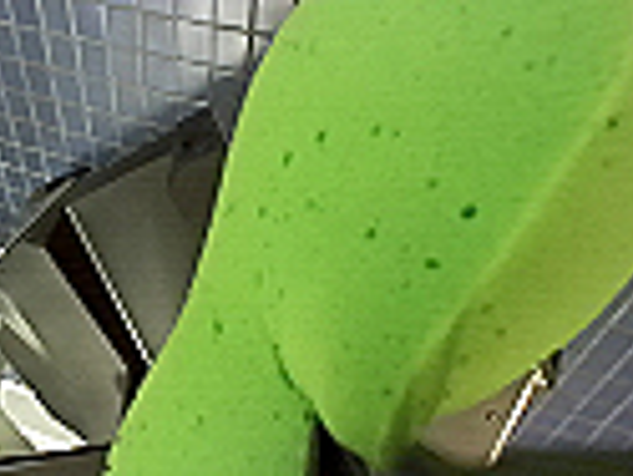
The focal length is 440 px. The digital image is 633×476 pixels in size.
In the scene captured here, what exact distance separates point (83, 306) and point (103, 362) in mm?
83

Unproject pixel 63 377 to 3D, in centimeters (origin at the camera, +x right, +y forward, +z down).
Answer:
(-34.8, 57.6, 19.2)

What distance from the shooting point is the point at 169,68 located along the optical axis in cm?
56.6

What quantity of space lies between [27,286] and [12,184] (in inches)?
15.56

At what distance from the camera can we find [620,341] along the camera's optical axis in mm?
681

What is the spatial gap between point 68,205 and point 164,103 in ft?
0.682

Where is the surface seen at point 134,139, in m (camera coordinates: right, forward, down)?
(-0.276, 0.649, -0.150)

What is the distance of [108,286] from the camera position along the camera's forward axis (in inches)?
19.88

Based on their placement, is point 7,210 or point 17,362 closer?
point 17,362

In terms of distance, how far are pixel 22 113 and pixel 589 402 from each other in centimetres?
102.5

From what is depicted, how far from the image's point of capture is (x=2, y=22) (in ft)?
1.920

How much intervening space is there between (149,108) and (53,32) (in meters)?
0.161

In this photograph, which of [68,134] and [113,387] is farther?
[68,134]

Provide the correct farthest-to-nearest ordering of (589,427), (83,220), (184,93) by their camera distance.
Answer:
(589,427), (184,93), (83,220)

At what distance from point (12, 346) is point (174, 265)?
32.1 centimetres

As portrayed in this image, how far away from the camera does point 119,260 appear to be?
1.583 ft

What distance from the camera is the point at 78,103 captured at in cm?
63.4

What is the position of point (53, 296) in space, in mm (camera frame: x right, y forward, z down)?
(-306, 487, 68)

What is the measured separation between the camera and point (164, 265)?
1.512 feet

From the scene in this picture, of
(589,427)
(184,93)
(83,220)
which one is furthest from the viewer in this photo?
(589,427)

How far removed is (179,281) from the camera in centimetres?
46.2

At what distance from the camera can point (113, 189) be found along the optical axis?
0.436 meters

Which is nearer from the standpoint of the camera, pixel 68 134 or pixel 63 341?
pixel 63 341
